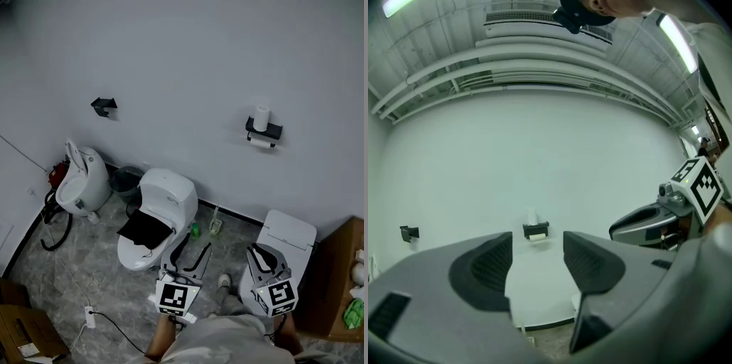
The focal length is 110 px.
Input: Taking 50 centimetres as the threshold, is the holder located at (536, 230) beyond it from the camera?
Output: Yes.
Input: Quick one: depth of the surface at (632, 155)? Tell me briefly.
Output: Around 112.2 centimetres.
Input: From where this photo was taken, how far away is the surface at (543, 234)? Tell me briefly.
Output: Maybe 62.0 centimetres.
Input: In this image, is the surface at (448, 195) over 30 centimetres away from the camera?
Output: Yes.
